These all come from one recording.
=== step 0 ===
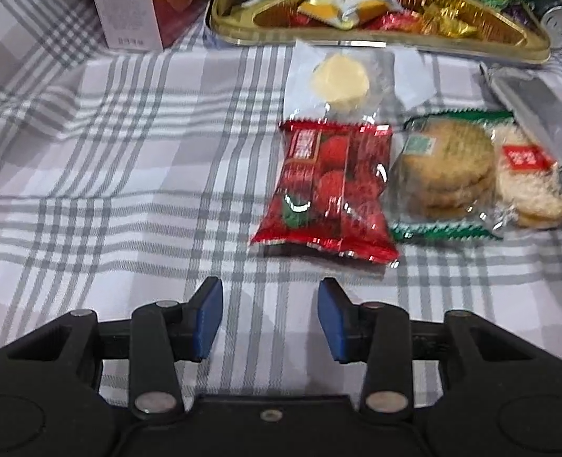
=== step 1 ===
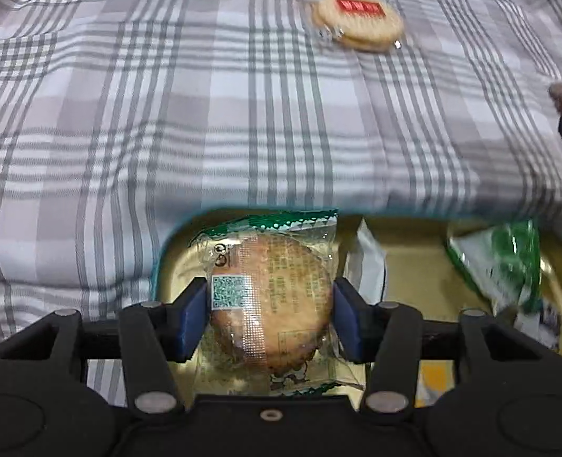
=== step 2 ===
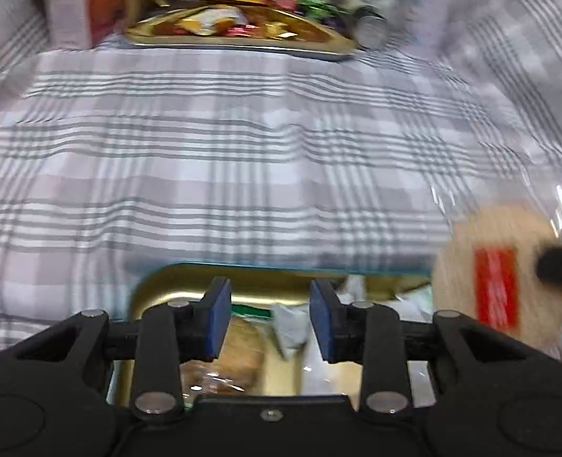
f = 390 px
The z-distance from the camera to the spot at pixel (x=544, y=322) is 0.144m.
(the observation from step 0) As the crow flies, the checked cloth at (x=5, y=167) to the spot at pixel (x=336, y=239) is 0.213m.
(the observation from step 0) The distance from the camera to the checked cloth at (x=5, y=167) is 0.210m.
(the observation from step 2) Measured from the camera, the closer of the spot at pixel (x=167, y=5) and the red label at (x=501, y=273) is the red label at (x=501, y=273).
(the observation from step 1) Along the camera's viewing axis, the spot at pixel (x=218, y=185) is 0.208m out.
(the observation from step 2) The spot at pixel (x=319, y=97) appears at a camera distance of 0.401m.
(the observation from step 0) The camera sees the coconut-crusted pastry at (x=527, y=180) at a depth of 0.182m.
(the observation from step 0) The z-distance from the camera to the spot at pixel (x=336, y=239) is 0.169m.
